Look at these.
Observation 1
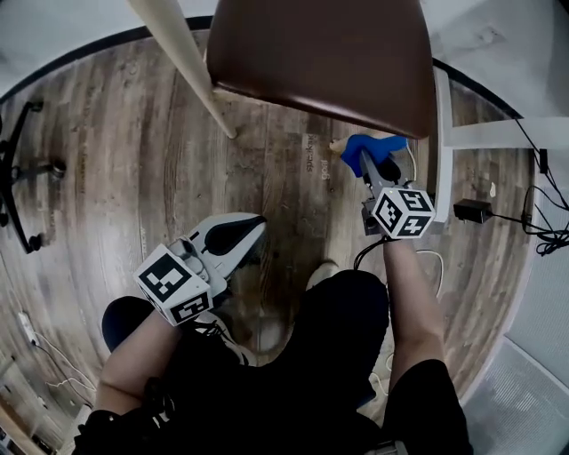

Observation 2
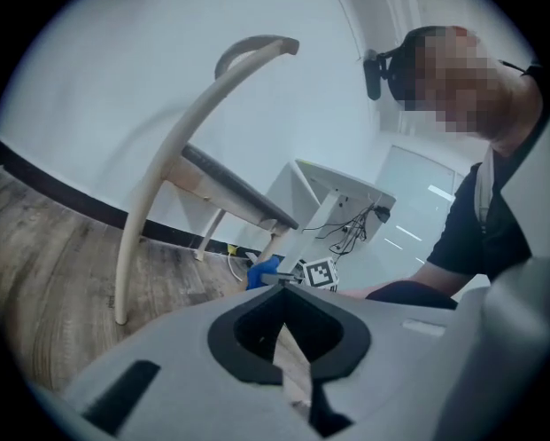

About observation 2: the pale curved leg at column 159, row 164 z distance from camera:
0.13 m
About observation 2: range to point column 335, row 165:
1.20 m
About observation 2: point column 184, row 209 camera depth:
0.55 m
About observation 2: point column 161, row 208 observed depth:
0.48 m
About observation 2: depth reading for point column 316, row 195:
1.17 m
